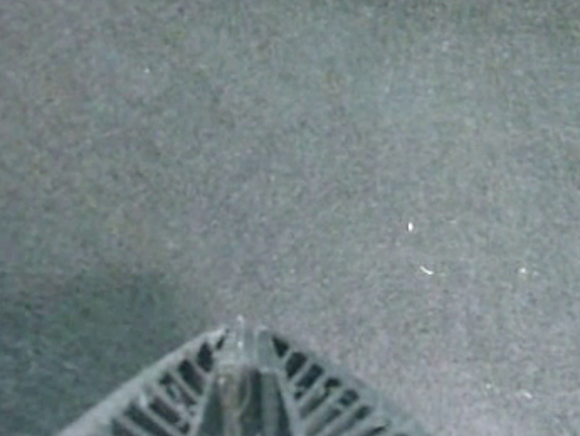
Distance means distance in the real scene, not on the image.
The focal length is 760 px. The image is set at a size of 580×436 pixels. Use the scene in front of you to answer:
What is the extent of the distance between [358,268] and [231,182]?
3.3 cm

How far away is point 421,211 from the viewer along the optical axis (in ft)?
0.55

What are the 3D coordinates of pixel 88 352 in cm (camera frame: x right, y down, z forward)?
(-4.0, 2.7, 15.2)

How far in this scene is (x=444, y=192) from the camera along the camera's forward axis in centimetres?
17.0

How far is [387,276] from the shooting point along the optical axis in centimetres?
16.3

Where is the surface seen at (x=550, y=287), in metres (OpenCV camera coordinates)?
(0.058, 0.015, 0.167)

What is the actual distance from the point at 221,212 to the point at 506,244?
64 mm

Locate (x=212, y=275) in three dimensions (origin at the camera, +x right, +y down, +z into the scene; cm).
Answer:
(-1.6, 1.2, 15.9)

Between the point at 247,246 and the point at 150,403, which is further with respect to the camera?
the point at 247,246

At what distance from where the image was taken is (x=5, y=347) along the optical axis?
0.15m

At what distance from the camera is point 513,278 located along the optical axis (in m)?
0.17

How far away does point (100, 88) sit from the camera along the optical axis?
16.7cm

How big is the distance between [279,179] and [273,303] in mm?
28

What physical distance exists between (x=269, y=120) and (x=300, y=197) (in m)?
0.02

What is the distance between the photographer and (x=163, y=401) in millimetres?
107

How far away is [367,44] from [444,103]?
2.3cm

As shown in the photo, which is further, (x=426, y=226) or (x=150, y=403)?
(x=426, y=226)

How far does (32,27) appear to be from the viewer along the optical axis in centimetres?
16.8

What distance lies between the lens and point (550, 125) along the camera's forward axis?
17.7 cm
